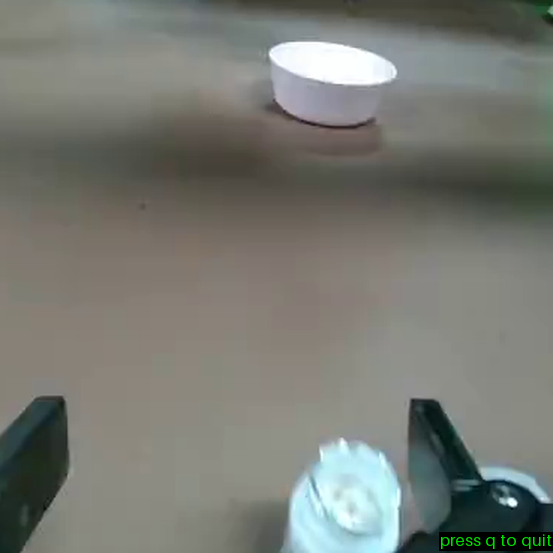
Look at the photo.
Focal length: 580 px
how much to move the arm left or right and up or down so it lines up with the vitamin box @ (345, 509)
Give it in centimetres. 2.9 centimetres to the right, 3.6 centimetres down
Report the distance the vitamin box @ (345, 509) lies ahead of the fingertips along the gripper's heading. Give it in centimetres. 0.9 centimetres
